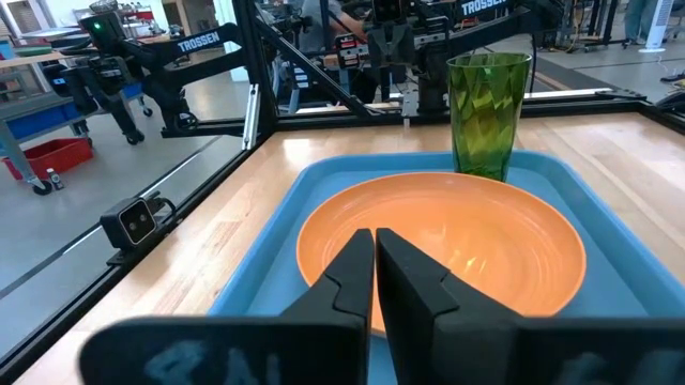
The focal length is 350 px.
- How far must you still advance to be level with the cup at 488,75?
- 0.295 meters.
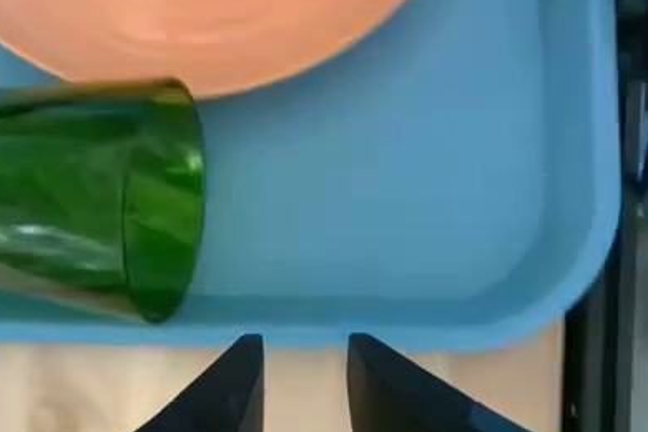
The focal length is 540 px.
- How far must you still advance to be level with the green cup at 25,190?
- 0.088 meters.
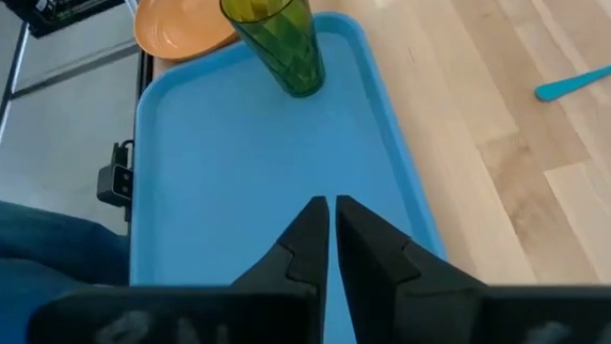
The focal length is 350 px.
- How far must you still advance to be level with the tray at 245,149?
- 0.346 meters.
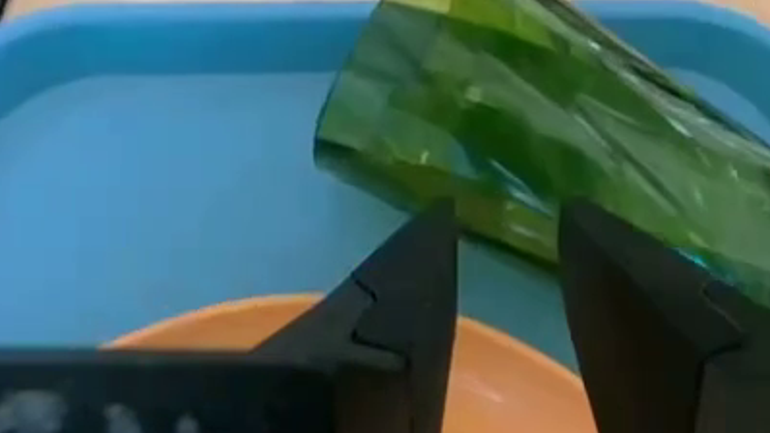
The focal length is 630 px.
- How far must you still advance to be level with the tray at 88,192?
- 0.111 meters.
